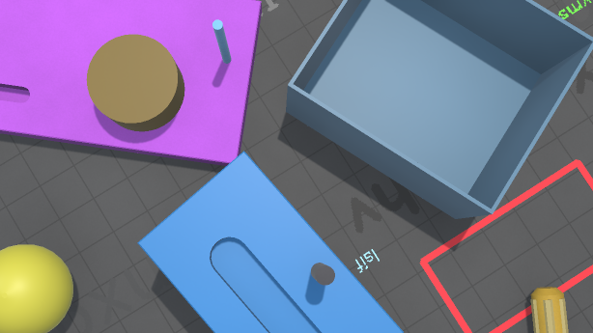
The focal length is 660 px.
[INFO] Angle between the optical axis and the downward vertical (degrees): 7
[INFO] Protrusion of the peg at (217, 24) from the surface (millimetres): 51
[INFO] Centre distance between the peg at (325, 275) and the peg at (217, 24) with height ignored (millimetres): 106
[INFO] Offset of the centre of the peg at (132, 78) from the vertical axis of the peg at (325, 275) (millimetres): 116
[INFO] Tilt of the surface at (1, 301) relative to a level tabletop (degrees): 8
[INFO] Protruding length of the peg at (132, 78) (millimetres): 22
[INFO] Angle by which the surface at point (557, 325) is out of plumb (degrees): 81
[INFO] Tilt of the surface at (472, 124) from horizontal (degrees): 0
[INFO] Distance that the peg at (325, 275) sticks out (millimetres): 29
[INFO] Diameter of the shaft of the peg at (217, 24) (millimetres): 4
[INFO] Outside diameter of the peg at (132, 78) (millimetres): 41
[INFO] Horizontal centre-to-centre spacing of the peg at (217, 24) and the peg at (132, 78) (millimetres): 43
